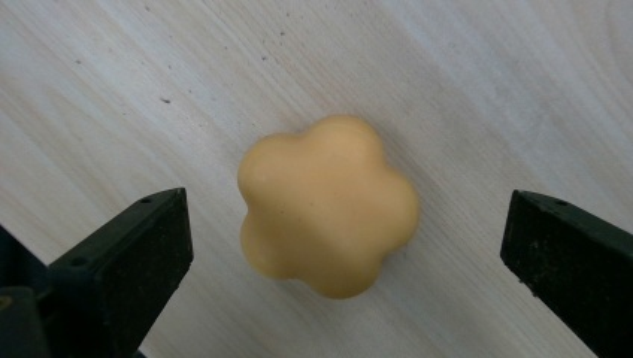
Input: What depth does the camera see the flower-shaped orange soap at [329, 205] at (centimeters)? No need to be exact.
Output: 10 cm
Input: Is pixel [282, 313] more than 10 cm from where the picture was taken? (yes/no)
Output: yes
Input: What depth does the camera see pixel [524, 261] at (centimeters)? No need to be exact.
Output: 8 cm
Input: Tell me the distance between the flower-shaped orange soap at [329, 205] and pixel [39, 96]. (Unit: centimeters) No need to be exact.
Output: 14 cm
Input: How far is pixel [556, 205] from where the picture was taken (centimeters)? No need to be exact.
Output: 8 cm
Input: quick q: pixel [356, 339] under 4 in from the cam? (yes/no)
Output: no
